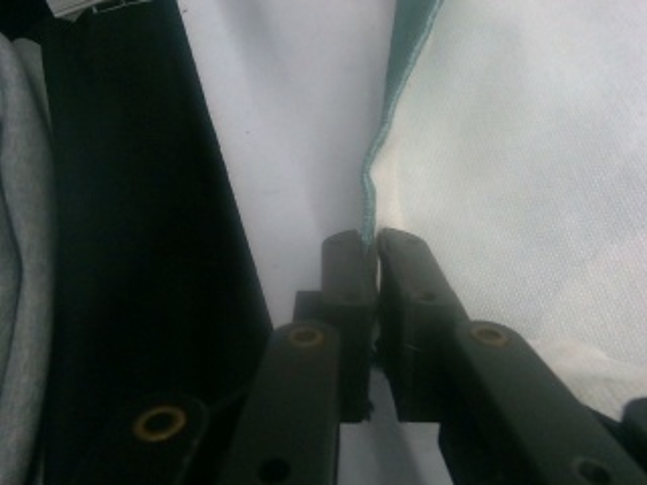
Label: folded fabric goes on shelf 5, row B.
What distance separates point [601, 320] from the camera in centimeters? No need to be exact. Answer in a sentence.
I'd say 12 centimetres.

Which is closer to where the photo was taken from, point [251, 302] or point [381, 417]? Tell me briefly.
Point [381, 417], by the look of it.

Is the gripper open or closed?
The gripper is closed.

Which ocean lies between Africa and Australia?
The Indian Ocean

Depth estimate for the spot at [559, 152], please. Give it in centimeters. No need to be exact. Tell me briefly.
About 13 centimetres from the camera.

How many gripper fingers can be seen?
There are two gripper fingers.

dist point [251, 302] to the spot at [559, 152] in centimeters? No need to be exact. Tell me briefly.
Estimated: 11 centimetres.

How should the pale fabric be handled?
Lift it gently by its edge.

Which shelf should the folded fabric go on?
The folded fabric should go on shelf 5.

